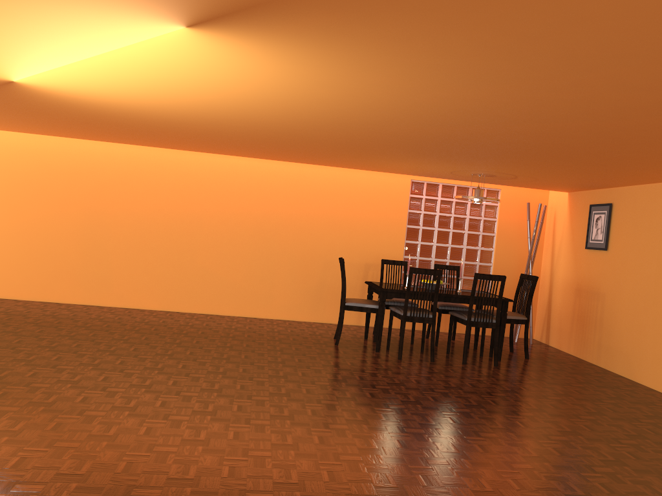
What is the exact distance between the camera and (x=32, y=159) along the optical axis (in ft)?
19.8

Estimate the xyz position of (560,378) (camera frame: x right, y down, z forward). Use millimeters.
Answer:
(1911, 1089, 4767)

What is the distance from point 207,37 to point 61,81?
1.44m

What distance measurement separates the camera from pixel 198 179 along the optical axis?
6252mm

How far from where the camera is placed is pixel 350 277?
21.3 feet

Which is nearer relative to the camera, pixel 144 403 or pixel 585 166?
pixel 144 403

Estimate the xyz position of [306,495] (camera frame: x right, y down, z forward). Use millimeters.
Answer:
(-98, 969, 2247)

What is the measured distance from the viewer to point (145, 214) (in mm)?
6199

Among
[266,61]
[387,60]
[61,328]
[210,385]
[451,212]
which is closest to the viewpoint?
[387,60]

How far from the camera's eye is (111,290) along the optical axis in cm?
619

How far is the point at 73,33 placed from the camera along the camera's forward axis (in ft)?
7.35

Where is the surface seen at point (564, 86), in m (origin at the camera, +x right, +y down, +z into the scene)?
(0.95, -0.66, 2.33)

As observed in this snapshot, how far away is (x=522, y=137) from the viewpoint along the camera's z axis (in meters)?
3.48

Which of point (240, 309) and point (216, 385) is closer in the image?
point (216, 385)

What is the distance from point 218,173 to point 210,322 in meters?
1.64

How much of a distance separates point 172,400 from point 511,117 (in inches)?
94.8

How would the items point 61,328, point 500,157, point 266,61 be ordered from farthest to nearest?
point 61,328
point 500,157
point 266,61

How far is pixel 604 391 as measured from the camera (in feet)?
14.6

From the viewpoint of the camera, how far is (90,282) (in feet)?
20.2

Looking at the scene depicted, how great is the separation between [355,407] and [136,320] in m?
2.93

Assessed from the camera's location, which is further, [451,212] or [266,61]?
[451,212]

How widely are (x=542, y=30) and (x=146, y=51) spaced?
1.56 metres

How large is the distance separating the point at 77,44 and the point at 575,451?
311 centimetres
